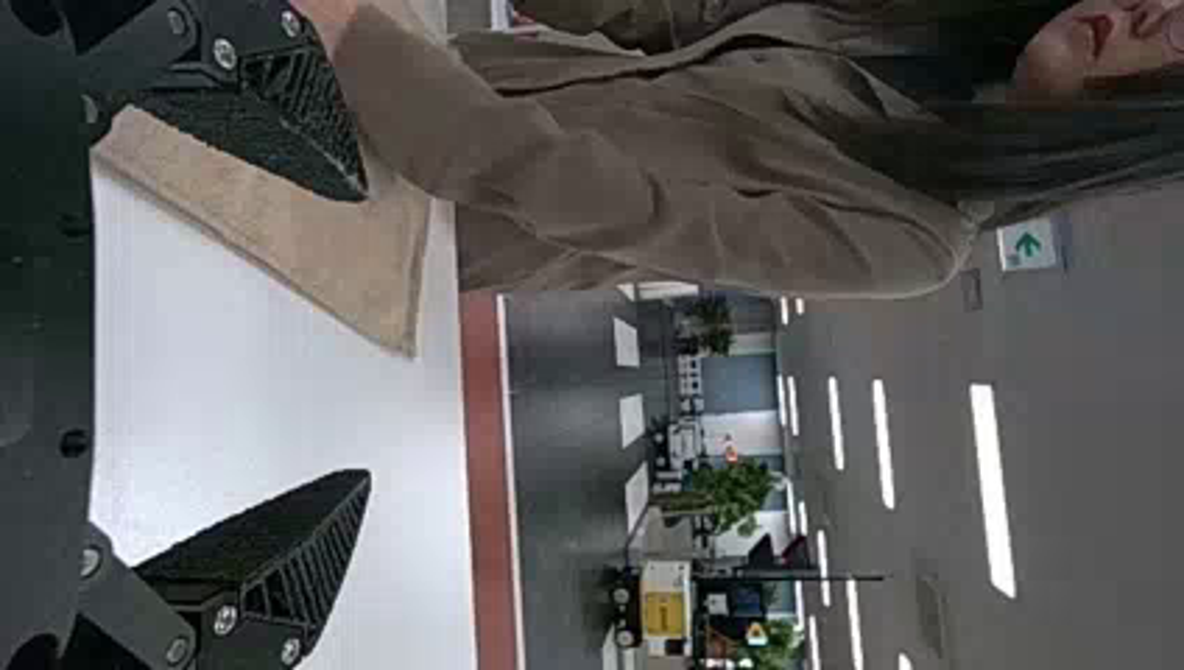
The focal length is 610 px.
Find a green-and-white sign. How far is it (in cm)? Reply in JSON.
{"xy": [1031, 244], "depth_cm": 274.0}
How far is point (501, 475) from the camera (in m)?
3.052
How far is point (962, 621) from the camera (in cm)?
427.6
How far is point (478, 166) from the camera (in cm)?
48.3
